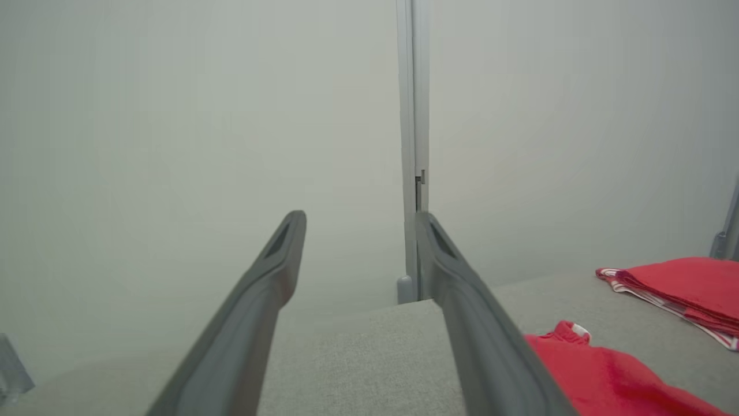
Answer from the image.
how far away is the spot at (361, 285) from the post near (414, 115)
Around 0.421 m, point to point.

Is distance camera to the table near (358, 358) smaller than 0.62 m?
yes

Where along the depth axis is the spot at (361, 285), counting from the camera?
Looks like 0.693 m.

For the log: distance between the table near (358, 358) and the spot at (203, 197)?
Looks like 0.463 m.

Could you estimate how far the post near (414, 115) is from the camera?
The depth is 0.625 m.

